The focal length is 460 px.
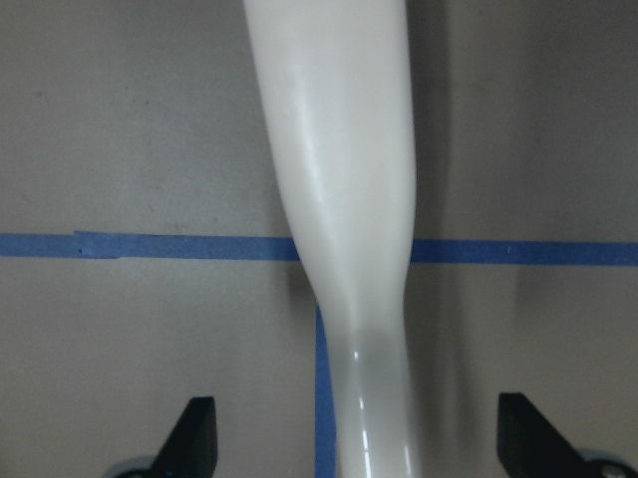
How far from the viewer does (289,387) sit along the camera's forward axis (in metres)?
0.20

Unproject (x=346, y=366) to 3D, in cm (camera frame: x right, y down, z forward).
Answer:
(0.7, 4.0, 14.2)

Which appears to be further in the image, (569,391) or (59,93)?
(569,391)

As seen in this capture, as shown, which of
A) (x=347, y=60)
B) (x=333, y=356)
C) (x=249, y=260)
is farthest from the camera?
(x=249, y=260)

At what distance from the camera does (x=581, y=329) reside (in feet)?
0.65

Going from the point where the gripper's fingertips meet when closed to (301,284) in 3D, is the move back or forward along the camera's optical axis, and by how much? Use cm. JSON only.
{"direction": "forward", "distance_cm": 3.0}

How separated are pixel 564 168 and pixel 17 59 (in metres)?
0.21

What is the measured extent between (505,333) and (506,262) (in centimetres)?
3.2

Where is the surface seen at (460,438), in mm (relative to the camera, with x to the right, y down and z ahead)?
(62, 94, 213)

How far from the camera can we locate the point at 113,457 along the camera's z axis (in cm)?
21.7

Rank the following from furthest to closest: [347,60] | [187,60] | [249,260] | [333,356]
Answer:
[249,260] > [187,60] > [333,356] > [347,60]

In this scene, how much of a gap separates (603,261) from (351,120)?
13.4 cm

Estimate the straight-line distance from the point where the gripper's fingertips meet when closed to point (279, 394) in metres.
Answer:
0.06

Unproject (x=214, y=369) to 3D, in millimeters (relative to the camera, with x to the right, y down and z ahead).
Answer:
(-48, 59, 203)

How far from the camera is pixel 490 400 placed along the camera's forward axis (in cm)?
20.6

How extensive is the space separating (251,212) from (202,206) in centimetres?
1.9

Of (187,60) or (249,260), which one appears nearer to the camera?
(187,60)

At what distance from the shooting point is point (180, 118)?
171mm

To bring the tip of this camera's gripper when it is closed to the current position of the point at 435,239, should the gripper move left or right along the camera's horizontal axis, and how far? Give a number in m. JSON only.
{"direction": "right", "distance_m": 0.033}

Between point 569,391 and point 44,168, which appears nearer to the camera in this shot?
point 44,168

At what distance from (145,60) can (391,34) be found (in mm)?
96

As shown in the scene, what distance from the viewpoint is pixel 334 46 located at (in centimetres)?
11.1

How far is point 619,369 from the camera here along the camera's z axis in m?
0.20

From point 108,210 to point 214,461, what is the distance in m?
0.10

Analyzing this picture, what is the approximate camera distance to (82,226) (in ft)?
0.60

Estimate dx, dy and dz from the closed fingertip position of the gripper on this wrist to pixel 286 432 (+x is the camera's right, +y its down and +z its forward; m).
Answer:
(-0.028, 0.031, 0.052)

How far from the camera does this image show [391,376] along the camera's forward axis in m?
0.14
